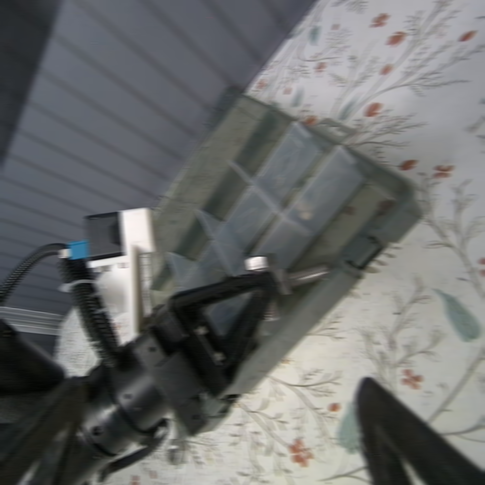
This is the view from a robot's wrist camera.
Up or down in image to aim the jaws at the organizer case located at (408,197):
up
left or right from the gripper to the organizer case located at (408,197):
right
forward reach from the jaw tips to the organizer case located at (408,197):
4.4 inches
